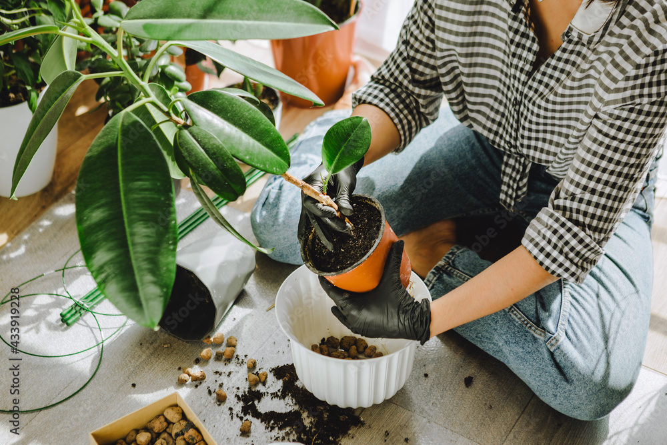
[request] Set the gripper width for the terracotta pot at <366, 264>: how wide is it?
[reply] Around 13.2 centimetres.
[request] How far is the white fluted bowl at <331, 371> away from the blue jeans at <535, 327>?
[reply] Around 32.8 centimetres.
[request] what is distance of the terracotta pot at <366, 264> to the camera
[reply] Around 95.6 centimetres.
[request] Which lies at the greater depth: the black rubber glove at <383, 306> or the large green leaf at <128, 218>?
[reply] The black rubber glove.
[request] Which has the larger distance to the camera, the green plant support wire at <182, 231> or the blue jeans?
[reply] The green plant support wire.
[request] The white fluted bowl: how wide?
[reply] Around 23.6 centimetres.
